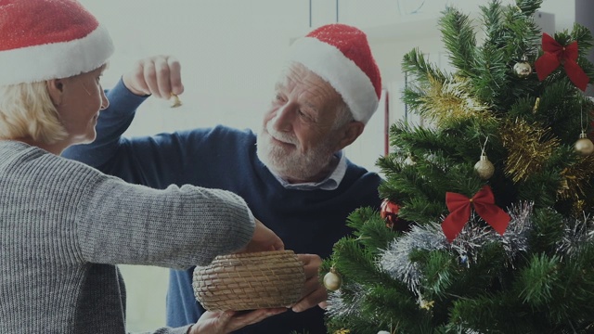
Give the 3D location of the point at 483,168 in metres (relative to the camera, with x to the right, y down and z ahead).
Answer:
(0.25, 0.00, 1.04)

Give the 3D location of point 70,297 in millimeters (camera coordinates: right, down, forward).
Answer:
(-309, 177, 1031)

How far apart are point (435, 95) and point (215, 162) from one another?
0.73 meters

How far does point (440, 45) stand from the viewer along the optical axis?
200cm

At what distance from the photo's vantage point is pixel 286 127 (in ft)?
5.59

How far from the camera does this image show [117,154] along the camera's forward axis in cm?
170

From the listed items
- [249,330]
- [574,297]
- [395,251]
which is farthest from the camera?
[249,330]

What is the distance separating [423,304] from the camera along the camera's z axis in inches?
38.6

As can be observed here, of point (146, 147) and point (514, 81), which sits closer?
point (514, 81)

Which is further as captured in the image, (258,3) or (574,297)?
(258,3)

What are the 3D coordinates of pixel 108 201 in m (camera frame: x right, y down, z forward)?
(-0.24, 0.04, 0.98)

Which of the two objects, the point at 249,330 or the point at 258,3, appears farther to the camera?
the point at 258,3

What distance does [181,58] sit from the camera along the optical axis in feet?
6.86

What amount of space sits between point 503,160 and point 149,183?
0.91m

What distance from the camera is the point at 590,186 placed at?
1.08 metres

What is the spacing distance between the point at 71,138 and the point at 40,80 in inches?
3.9

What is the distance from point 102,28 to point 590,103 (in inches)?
30.3

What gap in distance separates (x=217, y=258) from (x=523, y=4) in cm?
61

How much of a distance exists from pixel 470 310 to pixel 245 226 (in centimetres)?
34

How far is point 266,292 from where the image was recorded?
119 cm

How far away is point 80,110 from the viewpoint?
112 cm

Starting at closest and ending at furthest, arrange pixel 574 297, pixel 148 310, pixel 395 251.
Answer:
pixel 574 297
pixel 395 251
pixel 148 310

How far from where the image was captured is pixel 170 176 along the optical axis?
1733 millimetres
